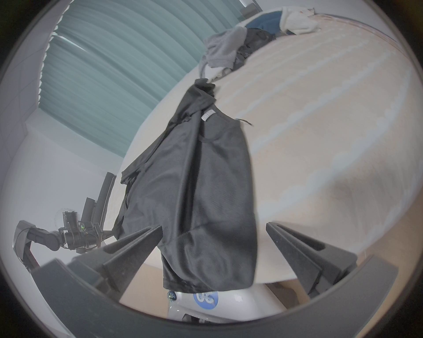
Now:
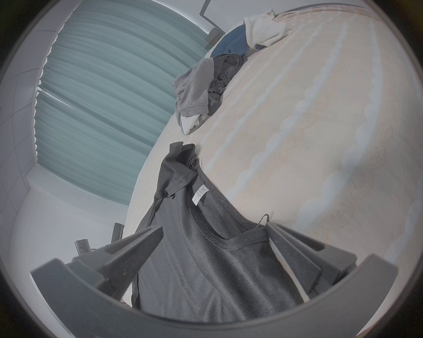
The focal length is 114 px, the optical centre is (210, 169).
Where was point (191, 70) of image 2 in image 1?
[225, 32]
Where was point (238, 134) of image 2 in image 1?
[254, 82]
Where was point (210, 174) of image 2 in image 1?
[226, 104]
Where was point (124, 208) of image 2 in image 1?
[119, 158]
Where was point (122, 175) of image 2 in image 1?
[123, 125]
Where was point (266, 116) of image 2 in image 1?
[277, 74]
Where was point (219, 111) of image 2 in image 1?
[242, 68]
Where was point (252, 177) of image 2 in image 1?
[259, 102]
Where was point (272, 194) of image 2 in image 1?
[271, 108]
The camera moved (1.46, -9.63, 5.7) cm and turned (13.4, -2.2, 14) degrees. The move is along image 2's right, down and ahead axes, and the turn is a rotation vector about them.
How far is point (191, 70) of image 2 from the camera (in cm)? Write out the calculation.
Same point in image 1: (225, 32)
Lens distortion: too large to triangulate
Estimated depth: about 27.5 cm
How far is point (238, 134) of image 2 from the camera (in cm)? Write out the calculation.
Same point in image 1: (254, 82)
Lens distortion: too large to triangulate
Estimated depth: about 17.3 cm
